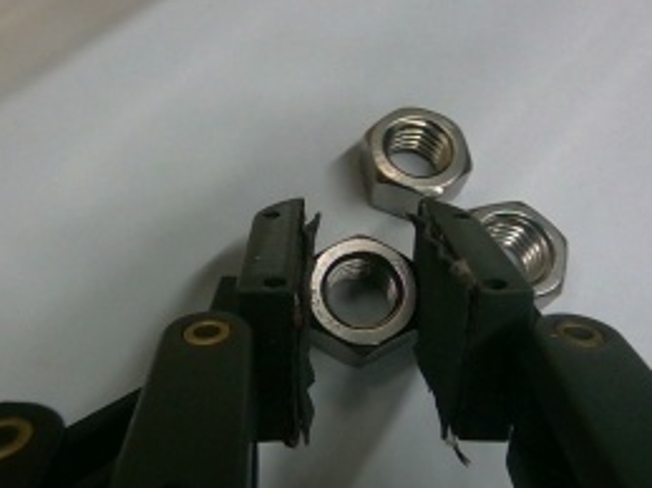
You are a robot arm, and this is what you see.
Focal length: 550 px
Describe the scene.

A dark two-jaw gripper with worn, ragged pads reaches over a plain pale surface. One shiny hex nut sits between the jaws, and two more lie just beyond, one partly hidden behind the right jaw.

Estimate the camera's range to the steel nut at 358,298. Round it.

approx. 10cm

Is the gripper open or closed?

The gripper is partly open, with a metal nut between its jaws.

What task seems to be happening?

The gripper seems to be picking up or placing a metal hex nut.

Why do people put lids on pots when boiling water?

A lid traps heat, so the water boils faster.

